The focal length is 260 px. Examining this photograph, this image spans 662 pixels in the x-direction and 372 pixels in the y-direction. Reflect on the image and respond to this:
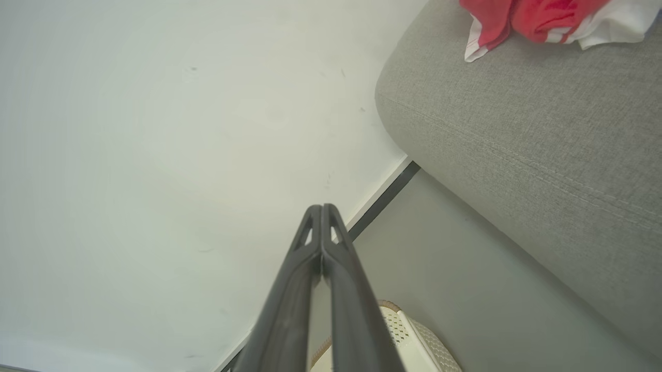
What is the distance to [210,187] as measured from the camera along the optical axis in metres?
0.581

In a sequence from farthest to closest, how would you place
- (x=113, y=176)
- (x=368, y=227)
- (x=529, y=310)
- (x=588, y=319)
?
(x=368, y=227), (x=113, y=176), (x=529, y=310), (x=588, y=319)

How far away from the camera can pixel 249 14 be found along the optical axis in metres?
0.451

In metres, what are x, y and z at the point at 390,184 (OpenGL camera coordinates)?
(0.162, 0.059, -0.697)

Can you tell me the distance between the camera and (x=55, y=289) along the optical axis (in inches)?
23.48

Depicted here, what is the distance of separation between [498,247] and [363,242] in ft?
1.115

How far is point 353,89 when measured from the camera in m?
0.558

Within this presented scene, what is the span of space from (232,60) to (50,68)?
0.308 m

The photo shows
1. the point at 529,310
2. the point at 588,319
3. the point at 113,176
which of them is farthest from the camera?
the point at 113,176

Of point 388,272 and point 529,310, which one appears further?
point 388,272

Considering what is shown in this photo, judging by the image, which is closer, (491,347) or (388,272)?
(491,347)

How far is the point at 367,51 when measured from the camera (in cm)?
52.9

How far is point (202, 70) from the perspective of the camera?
0.473m

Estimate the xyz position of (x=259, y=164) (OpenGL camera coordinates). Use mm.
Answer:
(-165, 95, -584)

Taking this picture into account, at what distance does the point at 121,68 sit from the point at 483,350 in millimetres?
791

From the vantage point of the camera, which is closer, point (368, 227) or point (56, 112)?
point (56, 112)

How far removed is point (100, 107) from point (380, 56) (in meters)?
0.558

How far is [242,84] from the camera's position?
501 millimetres

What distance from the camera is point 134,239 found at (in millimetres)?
592

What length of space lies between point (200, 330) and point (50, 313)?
0.376 m

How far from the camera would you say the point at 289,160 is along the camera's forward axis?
59.8cm

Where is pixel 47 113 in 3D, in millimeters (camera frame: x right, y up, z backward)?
(-518, 168, -438)

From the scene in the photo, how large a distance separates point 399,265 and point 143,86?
643 mm
